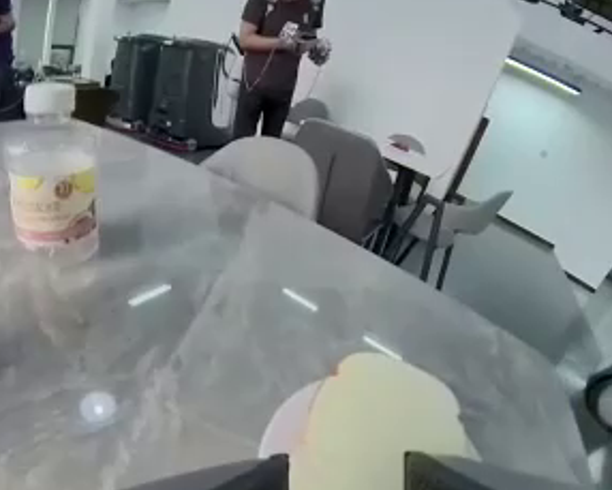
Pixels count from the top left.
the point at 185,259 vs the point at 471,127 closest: point at 185,259
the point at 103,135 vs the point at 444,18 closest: point at 103,135
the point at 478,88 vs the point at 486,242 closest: point at 478,88
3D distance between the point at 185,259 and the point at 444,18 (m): 2.78
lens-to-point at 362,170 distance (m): 1.10
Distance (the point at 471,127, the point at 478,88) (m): 0.30
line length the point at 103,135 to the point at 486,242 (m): 3.47
